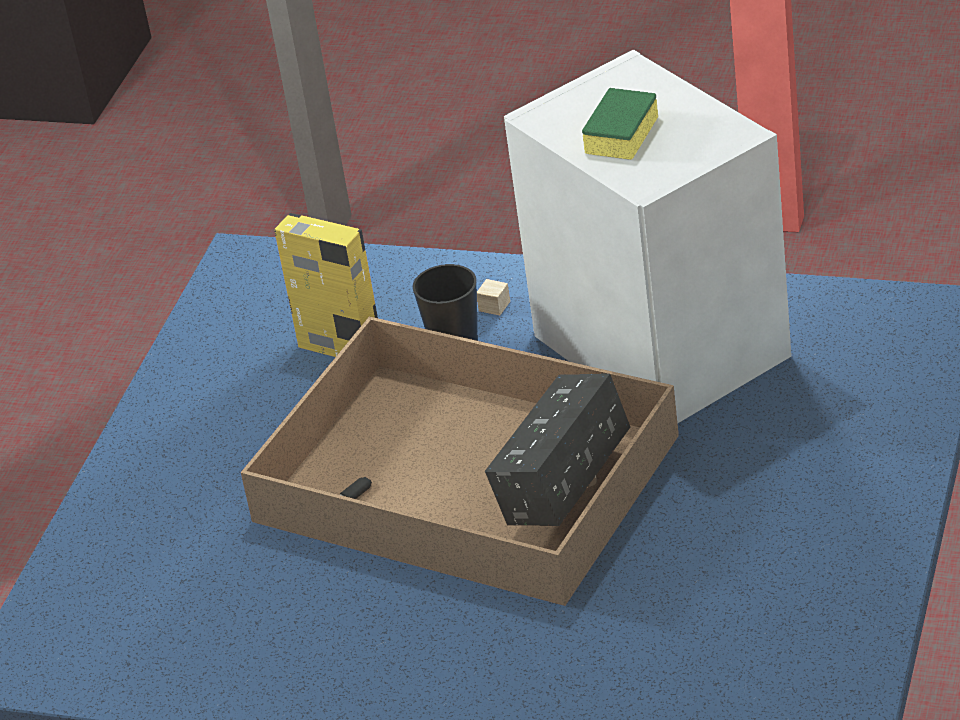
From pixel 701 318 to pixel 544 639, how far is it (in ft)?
1.429

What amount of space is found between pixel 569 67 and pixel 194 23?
2.761 feet

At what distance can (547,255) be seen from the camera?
324.7cm

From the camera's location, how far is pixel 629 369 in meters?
3.207

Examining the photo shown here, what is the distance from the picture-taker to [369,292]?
3.330 meters

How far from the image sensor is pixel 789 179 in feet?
16.065

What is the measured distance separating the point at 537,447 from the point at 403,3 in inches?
112.21

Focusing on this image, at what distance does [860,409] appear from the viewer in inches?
125.74

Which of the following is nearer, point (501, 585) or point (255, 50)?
point (501, 585)

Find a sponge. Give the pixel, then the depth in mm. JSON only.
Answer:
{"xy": [620, 123], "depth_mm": 3085}

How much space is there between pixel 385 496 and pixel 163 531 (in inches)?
10.14

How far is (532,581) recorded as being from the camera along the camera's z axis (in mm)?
2999

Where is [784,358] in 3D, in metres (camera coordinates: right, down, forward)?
(0.360, -0.002, 3.278)

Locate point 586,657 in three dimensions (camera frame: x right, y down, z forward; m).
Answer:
(0.113, 0.315, 2.934)

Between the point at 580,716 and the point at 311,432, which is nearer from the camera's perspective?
the point at 580,716

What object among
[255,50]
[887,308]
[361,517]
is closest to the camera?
[361,517]

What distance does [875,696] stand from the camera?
2839mm

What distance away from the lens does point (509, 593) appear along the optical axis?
3.025m
